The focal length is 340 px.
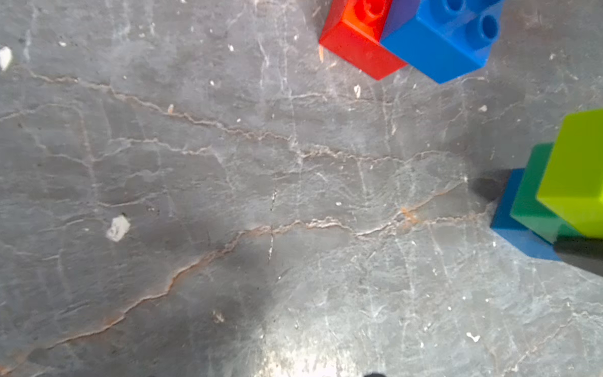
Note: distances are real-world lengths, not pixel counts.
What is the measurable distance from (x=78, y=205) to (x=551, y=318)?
233 mm

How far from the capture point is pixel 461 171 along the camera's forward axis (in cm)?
17.3

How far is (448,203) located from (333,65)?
8.1 centimetres

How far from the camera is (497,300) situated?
180 millimetres

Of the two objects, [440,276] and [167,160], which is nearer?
[167,160]

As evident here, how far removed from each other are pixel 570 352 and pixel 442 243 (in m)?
0.107

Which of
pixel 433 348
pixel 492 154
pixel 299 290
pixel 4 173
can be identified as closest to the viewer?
pixel 4 173

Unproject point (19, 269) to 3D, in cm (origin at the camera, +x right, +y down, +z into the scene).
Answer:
(-8.8, 2.3, 9.5)

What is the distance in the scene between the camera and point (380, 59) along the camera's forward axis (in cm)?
14.0

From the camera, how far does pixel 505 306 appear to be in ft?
0.598

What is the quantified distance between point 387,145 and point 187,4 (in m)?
0.096

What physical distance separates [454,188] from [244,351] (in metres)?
0.119

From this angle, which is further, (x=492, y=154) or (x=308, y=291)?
(x=492, y=154)

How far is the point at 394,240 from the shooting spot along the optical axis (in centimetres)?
15.5

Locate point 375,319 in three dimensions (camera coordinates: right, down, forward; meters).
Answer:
(0.031, 0.053, 0.149)

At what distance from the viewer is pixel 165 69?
0.117 m

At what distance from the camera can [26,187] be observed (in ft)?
0.317

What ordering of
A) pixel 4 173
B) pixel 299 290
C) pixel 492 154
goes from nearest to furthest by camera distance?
pixel 4 173 → pixel 299 290 → pixel 492 154

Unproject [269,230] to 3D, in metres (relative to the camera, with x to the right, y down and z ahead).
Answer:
(-0.013, 0.016, 0.131)

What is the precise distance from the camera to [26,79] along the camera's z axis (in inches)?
3.87

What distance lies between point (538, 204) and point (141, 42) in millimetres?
164

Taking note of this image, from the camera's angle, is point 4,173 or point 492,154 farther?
point 492,154

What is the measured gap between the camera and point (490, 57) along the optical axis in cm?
18.4
